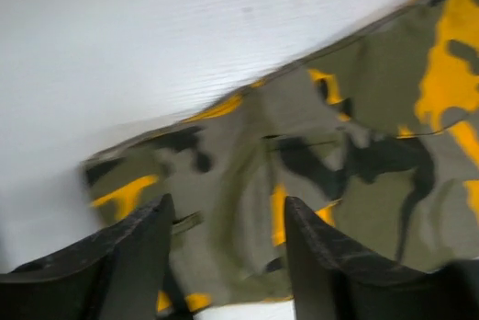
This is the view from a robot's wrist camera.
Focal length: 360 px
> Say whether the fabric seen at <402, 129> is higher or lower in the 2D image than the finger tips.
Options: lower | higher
higher
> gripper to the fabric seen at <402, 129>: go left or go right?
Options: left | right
right
